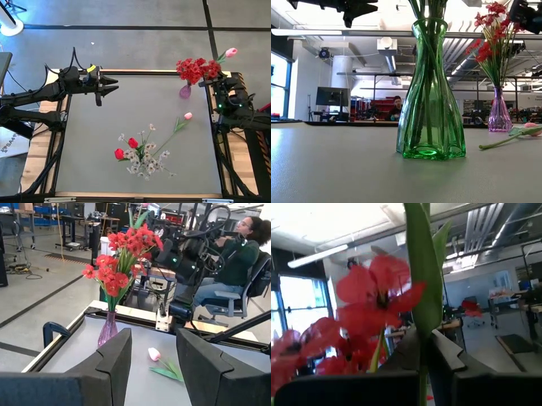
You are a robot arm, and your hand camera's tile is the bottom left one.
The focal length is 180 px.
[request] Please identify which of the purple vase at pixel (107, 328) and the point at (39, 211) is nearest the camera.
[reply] the purple vase at pixel (107, 328)
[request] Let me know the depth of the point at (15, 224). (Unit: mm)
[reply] 3740 millimetres
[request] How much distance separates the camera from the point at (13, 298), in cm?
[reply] 255.7 centimetres
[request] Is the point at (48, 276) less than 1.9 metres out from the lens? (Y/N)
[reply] N
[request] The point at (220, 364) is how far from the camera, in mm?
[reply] 64 millimetres
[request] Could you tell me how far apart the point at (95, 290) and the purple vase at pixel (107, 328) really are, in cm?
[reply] 275.2 centimetres
